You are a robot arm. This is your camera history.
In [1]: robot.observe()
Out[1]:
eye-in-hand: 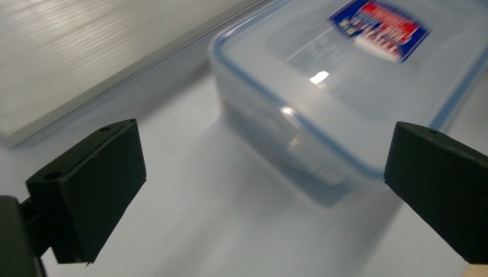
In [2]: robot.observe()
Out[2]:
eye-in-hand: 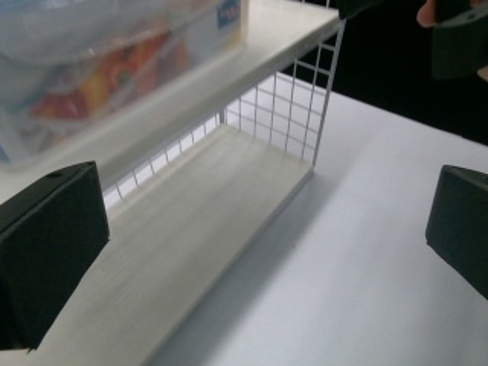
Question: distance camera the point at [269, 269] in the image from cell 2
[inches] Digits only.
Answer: 13.3

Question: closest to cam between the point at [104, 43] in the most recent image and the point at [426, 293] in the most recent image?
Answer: point at [104, 43] in the most recent image

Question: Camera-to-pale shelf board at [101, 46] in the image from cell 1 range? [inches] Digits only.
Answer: 8.3

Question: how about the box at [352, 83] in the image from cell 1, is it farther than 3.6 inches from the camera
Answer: Yep.

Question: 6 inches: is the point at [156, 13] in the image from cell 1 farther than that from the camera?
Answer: Yep.

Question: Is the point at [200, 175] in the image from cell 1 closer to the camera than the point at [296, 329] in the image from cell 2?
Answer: Yep.

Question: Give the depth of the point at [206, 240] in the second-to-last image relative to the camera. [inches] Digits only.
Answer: 6.1

